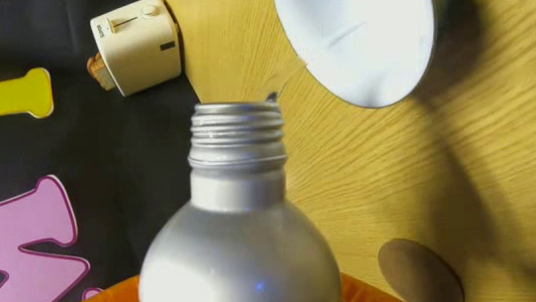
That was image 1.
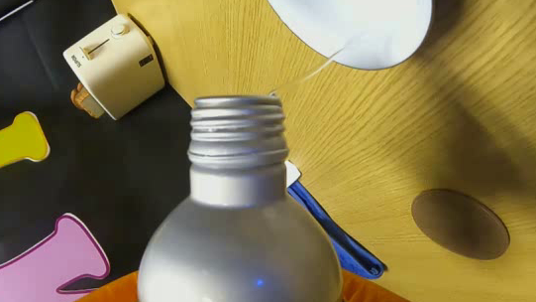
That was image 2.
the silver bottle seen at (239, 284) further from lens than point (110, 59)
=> no
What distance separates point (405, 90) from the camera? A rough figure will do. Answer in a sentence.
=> From the lens, point (405, 90) is about 19 cm away.
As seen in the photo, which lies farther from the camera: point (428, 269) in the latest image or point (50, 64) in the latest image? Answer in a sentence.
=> Of the two, point (428, 269) in the latest image and point (50, 64) in the latest image, the farther is point (50, 64) in the latest image.
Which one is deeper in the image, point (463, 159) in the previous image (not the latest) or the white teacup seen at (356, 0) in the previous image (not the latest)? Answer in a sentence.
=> Of the white teacup seen at (356, 0) in the previous image (not the latest) and point (463, 159) in the previous image (not the latest), the more distant from the viewpoint is point (463, 159) in the previous image (not the latest).
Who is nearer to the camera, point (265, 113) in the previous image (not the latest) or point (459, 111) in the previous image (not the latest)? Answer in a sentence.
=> Looking at point (265, 113) in the previous image (not the latest) and point (459, 111) in the previous image (not the latest), what sits nearer the lens is point (265, 113) in the previous image (not the latest).
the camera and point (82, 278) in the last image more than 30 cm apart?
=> yes
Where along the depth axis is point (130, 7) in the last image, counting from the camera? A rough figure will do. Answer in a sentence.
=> In camera coordinates, point (130, 7) in the last image has a depth of 48 cm.
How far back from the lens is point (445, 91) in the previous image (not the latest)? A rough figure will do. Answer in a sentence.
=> Along the camera's viewing axis, point (445, 91) in the previous image (not the latest) is 13 cm out.
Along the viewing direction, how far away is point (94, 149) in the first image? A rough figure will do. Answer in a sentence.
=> Point (94, 149) in the first image lies at roughly 53 cm from the camera.
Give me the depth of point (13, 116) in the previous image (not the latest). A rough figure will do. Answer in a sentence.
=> Point (13, 116) in the previous image (not the latest) lies at roughly 49 cm from the camera.
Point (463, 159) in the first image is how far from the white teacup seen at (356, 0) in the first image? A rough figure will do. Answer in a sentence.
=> The distance separating the white teacup seen at (356, 0) in the first image and point (463, 159) in the first image is roughly 10 cm.
